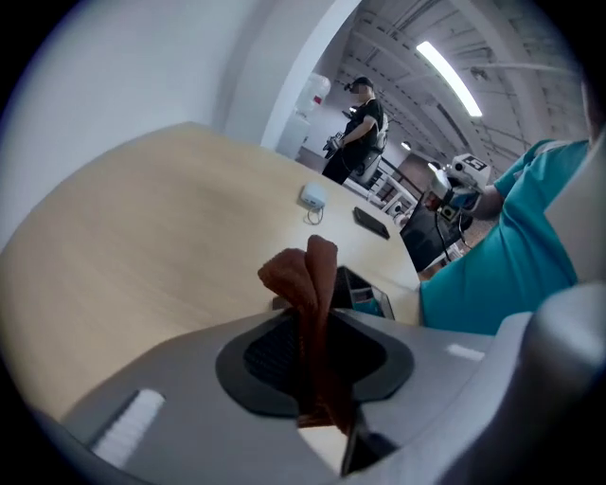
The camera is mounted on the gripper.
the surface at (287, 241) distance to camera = 10 inches
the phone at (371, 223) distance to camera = 17 inches
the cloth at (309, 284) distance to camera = 4 inches
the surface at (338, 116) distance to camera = 130 inches
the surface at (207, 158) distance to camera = 11 inches
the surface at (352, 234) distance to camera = 14 inches
